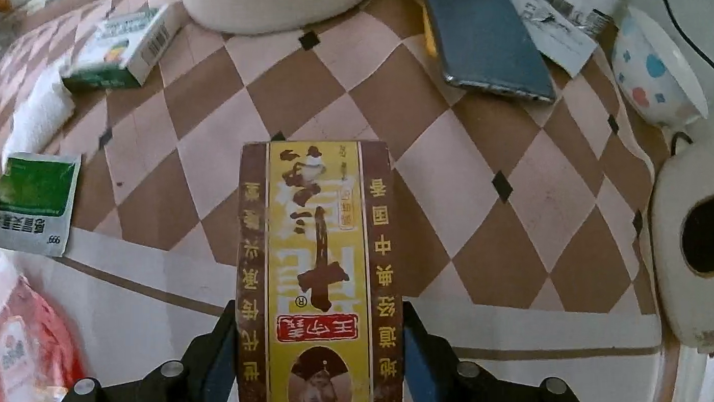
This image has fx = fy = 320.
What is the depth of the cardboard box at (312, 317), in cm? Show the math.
Physical size ≈ 5.5 cm
Edge pixels: (236, 319), (402, 316)
Apparent size = √((402 - 236)² + (319 - 316)²) = 166 px
Distance from the camera = focal length · physical size / apparent size = 320 · 5.5 / 166 = 10.6 cm
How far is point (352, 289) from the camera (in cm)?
10.3
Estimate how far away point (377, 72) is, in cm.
16.1
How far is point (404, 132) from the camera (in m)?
0.15
